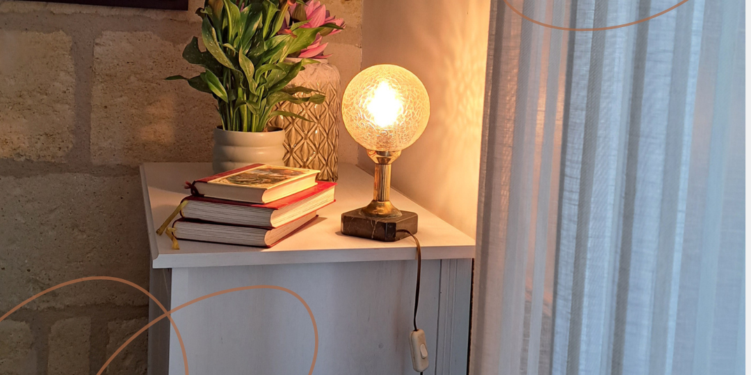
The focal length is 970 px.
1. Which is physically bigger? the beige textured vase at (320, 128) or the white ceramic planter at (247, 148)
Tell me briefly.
That would be the beige textured vase.
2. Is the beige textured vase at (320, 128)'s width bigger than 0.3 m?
no
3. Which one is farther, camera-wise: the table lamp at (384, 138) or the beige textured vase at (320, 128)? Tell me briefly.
Looks like the beige textured vase.
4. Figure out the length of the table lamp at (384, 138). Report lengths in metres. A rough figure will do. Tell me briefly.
close to 0.3 m
